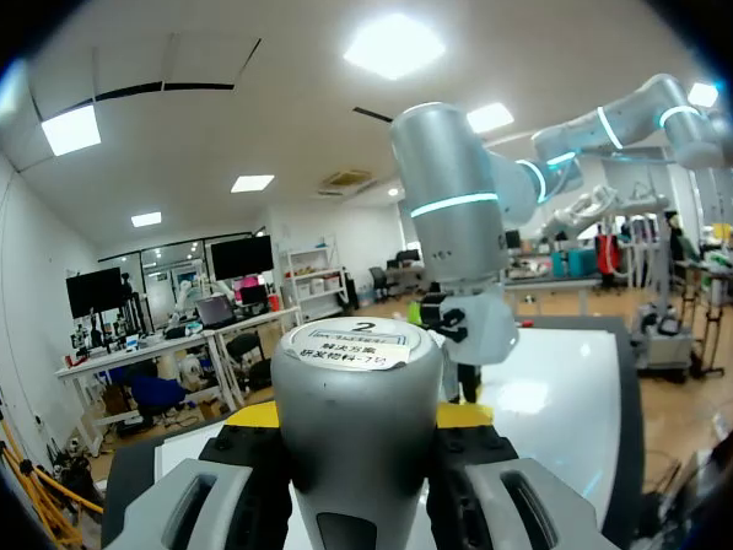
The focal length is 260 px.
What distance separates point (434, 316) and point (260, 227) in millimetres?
5596

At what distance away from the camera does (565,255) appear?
1.269 meters

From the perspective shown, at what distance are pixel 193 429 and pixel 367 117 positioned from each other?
9.994ft

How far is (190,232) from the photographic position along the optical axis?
484.6 centimetres

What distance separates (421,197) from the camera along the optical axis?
24.3 centimetres

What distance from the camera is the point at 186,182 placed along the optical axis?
2.870 m

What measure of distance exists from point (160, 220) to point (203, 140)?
2.630m

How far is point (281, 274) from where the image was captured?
4931 mm

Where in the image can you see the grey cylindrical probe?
[355,381]

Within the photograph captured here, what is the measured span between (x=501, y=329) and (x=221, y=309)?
2.344 meters

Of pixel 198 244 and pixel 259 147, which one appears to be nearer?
pixel 259 147

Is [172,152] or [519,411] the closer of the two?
[519,411]

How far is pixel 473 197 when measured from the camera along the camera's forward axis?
221mm

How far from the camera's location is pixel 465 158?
21.8 centimetres

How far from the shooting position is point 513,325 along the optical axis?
0.818 feet

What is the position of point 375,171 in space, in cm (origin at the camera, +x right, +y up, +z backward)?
(15.4, 184.2, -435.8)

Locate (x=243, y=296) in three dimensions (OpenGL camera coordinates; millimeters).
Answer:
(-1102, -182, -2151)

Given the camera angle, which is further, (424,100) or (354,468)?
(424,100)
